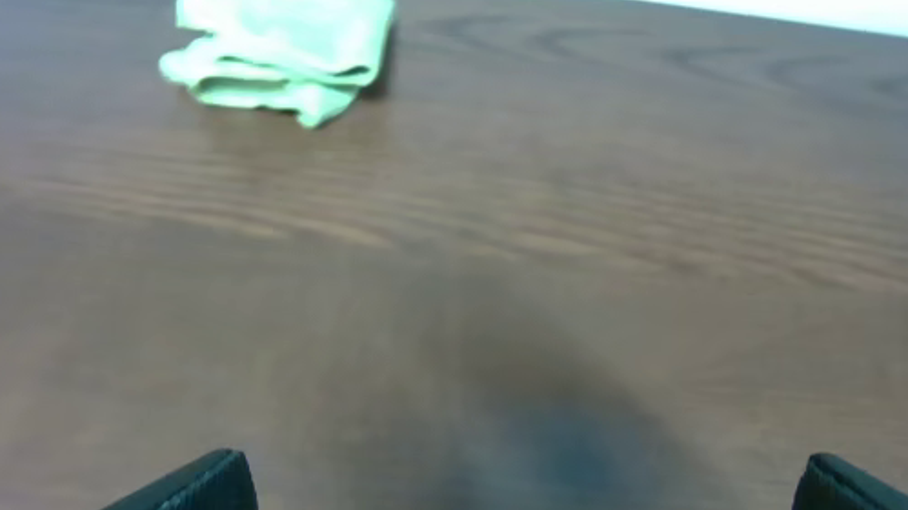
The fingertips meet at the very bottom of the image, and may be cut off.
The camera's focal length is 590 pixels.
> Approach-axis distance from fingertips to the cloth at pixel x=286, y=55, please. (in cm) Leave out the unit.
32.7
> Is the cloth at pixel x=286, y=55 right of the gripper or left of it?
left
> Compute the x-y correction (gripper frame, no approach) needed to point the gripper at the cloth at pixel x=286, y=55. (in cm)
left 14.9, up 3.4
